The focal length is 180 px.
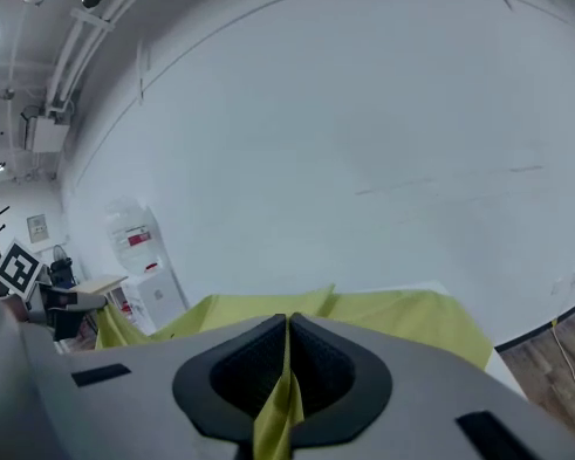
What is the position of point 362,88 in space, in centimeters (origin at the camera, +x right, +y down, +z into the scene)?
(28.6, -55.0, 53.9)

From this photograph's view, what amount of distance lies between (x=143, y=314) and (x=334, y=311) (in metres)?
1.178

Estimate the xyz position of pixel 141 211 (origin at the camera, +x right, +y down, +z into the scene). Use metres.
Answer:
(-0.973, -0.118, 0.992)

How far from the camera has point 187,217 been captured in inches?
37.03

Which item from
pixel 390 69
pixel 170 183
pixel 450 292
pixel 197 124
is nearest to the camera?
pixel 390 69

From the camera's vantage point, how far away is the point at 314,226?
28.61 inches

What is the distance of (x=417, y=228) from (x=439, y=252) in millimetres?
148

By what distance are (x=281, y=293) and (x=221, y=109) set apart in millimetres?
948

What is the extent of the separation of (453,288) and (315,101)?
0.999 meters

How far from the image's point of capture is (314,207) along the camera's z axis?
2.330 ft

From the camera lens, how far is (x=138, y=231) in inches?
37.39

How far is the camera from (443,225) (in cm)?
55.8

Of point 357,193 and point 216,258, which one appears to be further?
point 216,258

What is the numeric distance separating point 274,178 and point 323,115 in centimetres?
32.8

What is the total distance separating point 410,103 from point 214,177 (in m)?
0.916

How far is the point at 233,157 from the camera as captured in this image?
770mm

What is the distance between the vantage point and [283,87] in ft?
2.054

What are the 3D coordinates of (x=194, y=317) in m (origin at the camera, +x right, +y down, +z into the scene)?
(-0.346, 0.327, 0.586)

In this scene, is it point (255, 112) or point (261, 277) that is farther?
point (261, 277)

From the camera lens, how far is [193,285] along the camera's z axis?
1.060 metres

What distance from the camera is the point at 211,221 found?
892 millimetres

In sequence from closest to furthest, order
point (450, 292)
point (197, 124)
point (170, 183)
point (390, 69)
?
point (390, 69) → point (450, 292) → point (197, 124) → point (170, 183)

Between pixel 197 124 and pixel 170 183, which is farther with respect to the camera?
pixel 170 183
